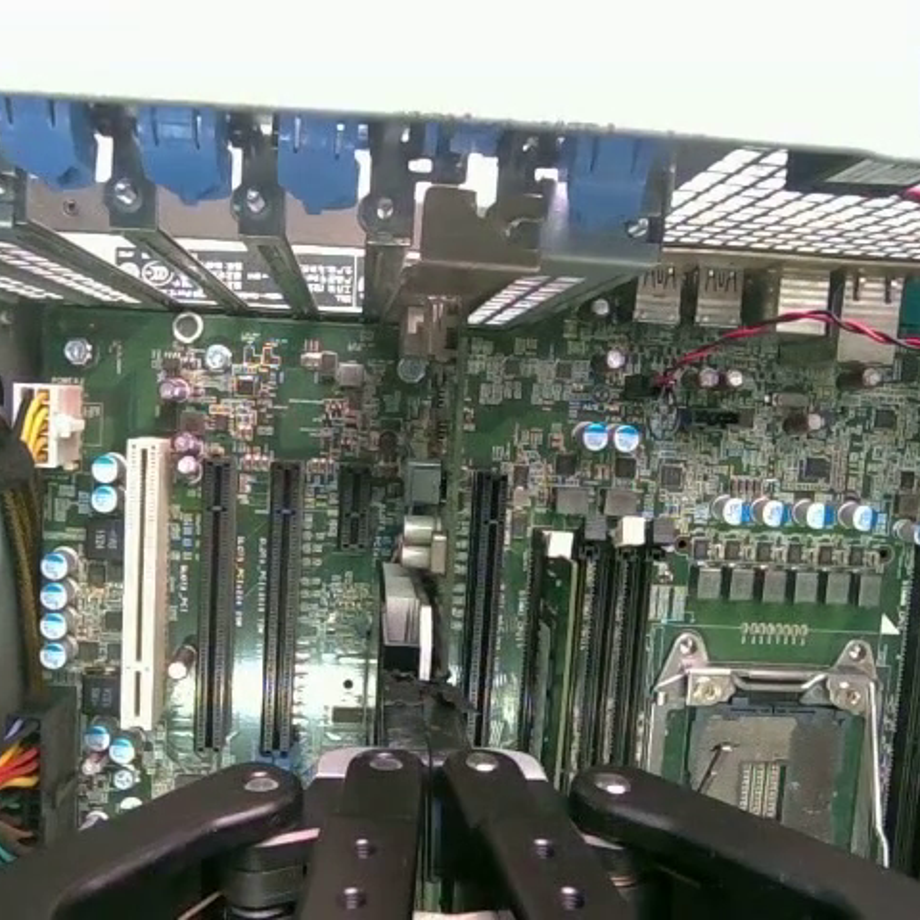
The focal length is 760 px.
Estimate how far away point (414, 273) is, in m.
0.13
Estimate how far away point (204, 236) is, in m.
0.12
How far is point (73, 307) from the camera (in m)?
0.23
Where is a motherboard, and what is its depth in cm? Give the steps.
Position in the image: (643, 554)
Edge pixels: (51, 547), (911, 588)
Size in the image = sqrt((911 - 51)^2 + (588 - 547)^2) = 861 px
Physical size ≈ 27.2 cm
Depth = focal length * physical size / size in the image = 760 * 27.2 / 861 = 24.0 cm
